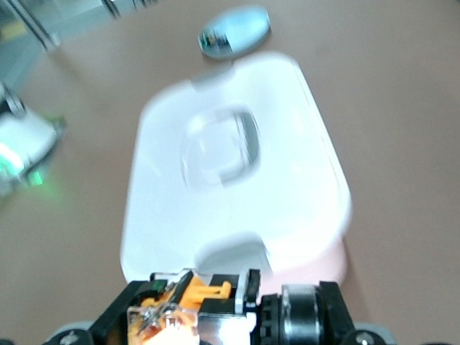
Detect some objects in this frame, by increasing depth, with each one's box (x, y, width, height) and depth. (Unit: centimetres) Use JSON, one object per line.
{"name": "white plastic storage box", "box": [121, 53, 229, 240], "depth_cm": 42.3}
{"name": "light blue oval object", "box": [199, 6, 72, 54], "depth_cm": 96.9}

